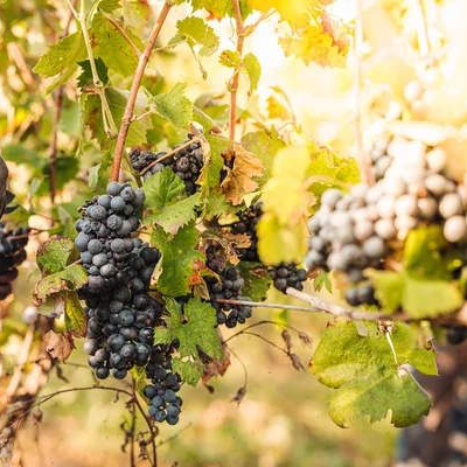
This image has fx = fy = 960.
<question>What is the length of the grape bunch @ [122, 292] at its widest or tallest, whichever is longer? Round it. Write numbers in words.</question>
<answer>twenty-one centimetres</answer>
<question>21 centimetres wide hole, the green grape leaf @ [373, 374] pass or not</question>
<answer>yes</answer>
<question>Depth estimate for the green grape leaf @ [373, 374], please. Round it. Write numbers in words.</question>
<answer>ninety centimetres</answer>
